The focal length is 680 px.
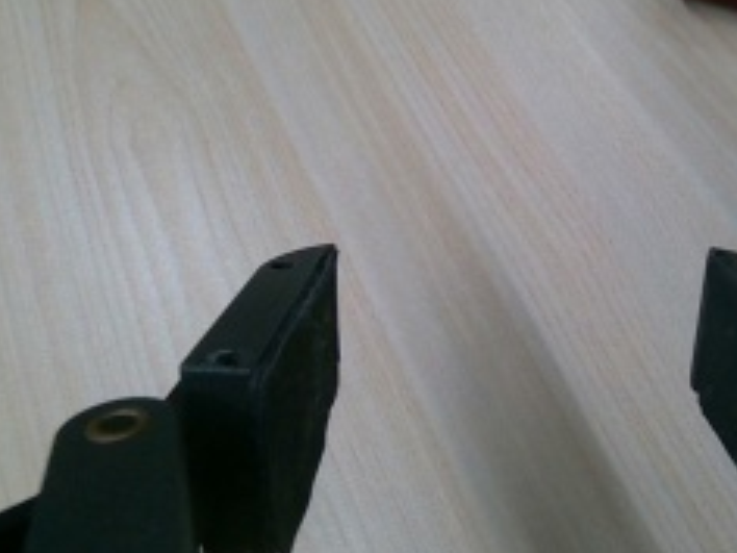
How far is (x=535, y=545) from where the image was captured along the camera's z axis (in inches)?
5.65

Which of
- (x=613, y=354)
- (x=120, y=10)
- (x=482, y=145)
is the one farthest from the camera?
(x=120, y=10)

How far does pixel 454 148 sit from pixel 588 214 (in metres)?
0.038

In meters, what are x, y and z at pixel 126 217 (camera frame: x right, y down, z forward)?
(-0.063, -0.016, 0.188)

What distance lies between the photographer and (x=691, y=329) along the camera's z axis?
147mm

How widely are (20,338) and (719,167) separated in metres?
0.181

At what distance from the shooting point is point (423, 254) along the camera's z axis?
6.57 inches

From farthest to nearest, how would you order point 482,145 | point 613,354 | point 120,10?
point 120,10 → point 482,145 → point 613,354

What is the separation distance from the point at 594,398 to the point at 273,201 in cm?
9.4

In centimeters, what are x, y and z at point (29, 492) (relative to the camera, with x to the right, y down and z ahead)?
(-7.9, 5.0, 17.3)

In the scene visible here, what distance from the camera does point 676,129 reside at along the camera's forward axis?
0.160 m

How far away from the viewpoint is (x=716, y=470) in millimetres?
139

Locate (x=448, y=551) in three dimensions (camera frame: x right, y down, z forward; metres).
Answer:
(0.018, 0.059, 0.147)

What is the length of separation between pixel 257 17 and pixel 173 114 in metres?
0.037

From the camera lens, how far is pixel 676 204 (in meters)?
0.155

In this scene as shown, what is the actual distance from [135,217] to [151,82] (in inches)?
1.61

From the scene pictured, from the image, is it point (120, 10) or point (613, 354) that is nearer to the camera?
point (613, 354)

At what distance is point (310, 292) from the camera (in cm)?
9.0

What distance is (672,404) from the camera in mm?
144

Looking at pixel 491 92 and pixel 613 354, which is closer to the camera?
pixel 613 354

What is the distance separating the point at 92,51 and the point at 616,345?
0.169 m

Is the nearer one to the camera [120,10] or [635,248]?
[635,248]

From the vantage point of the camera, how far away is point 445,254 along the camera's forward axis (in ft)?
0.543
